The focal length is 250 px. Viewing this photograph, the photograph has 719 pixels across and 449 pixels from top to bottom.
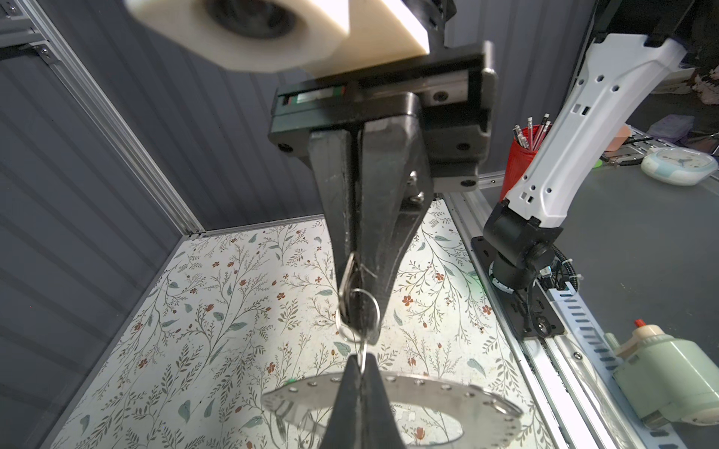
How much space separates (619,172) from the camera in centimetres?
59.3

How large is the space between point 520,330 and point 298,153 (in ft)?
1.349

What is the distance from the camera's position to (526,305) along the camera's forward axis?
15.48 inches

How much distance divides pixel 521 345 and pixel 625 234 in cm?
31.7

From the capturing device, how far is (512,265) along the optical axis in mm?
394

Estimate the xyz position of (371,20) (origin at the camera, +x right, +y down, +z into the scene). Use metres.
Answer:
(0.003, -0.058, 0.076)

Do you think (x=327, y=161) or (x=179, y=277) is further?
(x=179, y=277)

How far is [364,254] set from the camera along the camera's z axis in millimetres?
102

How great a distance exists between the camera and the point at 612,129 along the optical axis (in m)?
0.275

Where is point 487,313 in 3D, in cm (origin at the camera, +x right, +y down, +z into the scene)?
(20.9, 13.6, 41.3)

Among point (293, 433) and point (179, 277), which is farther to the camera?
point (179, 277)

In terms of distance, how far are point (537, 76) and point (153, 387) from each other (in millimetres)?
913

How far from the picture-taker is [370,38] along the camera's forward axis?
0.086 m

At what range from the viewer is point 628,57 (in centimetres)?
24.3

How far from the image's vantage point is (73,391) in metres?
0.449

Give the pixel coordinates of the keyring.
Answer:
(375, 302)

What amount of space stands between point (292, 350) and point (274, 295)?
0.404 ft

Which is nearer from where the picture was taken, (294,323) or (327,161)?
(327,161)
